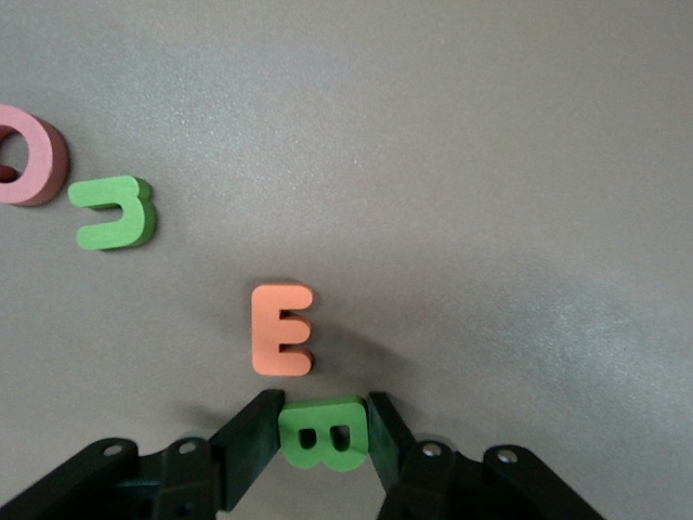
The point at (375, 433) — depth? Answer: 5.4 inches
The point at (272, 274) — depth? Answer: 5.9 inches
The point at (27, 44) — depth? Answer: 5.6 inches
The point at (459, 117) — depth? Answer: 5.8 inches
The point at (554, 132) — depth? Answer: 5.8 inches
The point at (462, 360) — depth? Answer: 6.1 inches
